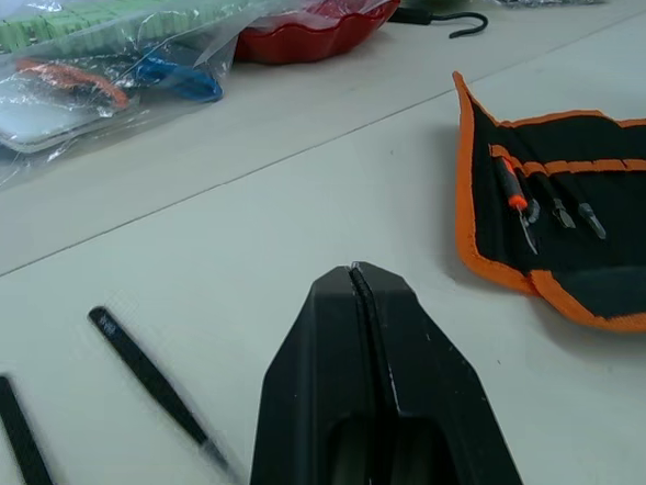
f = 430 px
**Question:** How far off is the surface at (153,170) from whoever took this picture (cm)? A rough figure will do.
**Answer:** About 31cm from the camera.

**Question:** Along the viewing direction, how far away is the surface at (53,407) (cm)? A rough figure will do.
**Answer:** 17cm.

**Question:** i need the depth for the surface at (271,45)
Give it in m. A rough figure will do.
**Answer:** Looks like 0.40m.

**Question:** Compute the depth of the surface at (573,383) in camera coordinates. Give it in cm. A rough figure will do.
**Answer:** The surface at (573,383) sits about 16cm away.

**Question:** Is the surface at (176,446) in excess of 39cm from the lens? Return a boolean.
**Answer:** False

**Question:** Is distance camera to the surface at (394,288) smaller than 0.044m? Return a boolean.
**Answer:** False

